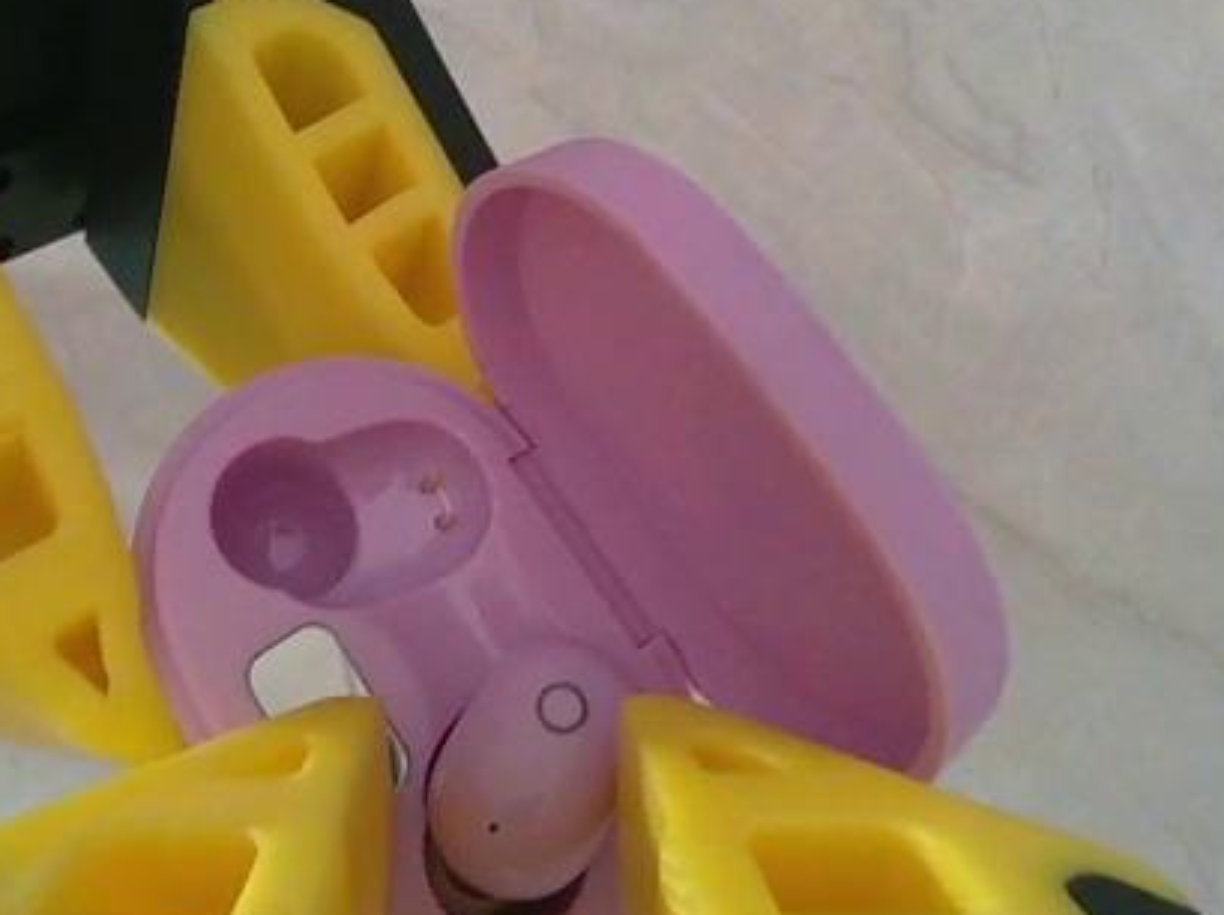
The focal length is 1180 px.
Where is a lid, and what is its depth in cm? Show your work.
Position in the image: (770, 524)
Endpoints: (502, 169), (938, 762)
Span in pixels = √((938 − 502)² + (762 − 169)²) = 736 px
Physical span ≈ 5.6 cm
Distance from the camera = focal length × physical span / span in pixels = 1180 × 5.6 / 736 = 9.0 cm
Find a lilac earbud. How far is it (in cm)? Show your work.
Position in the image: (525, 769)
Endpoints: (474, 889), (594, 648)
Span in pixels = √((594 − 474)² + (889 − 648)²) = 269 px
Physical span ≈ 2.1 cm
Distance from the camera = focal length × physical span / span in pixels = 1180 × 2.1 / 269 = 9.2 cm
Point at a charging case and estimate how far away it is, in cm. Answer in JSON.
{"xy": [683, 491], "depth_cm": 10.7}
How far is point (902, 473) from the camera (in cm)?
8.0
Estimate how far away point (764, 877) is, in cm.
6.8
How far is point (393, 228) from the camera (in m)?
0.121
